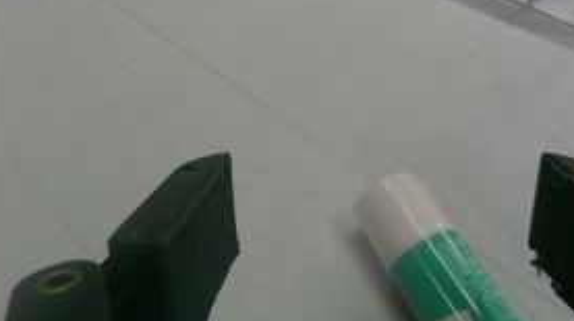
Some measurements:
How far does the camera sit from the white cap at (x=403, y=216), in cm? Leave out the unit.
14.1
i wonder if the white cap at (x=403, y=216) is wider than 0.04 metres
nope
